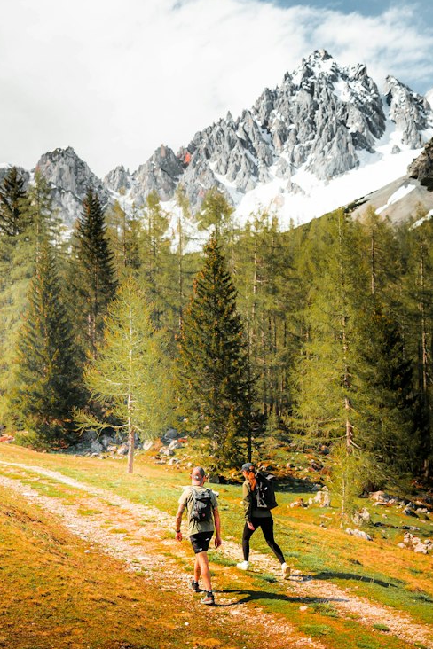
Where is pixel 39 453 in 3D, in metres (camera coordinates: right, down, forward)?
(-12.96, 9.46, 40.67)

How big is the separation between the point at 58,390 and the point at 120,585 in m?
34.3

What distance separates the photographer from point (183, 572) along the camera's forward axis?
14219 mm

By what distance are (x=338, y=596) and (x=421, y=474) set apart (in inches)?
1570

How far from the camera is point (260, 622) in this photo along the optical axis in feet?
36.9

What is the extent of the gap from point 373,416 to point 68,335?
83.9 feet

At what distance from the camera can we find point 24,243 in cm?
5248

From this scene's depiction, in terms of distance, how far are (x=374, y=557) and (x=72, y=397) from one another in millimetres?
30827

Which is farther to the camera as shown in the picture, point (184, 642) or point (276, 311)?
point (276, 311)

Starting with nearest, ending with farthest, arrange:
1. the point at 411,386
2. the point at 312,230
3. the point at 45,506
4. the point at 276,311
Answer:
the point at 45,506, the point at 411,386, the point at 276,311, the point at 312,230

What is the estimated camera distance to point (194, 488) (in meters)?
12.5

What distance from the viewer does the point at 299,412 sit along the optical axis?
36993 mm

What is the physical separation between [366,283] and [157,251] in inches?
951

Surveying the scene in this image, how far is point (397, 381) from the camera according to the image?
4017 cm

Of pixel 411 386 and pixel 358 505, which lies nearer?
pixel 358 505

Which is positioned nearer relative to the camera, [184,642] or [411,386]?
[184,642]

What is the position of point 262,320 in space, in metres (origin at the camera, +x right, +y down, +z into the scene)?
(4.50, -0.38, 54.50)

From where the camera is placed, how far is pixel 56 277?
48250 millimetres

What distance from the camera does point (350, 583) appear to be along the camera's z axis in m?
15.7

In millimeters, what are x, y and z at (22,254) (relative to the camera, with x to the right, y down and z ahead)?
(-17845, -6399, 51337)

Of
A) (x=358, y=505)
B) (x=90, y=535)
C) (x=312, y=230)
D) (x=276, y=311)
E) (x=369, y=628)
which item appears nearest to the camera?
(x=369, y=628)

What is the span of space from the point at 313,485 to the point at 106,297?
3032cm

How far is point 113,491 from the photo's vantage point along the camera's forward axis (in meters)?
24.9
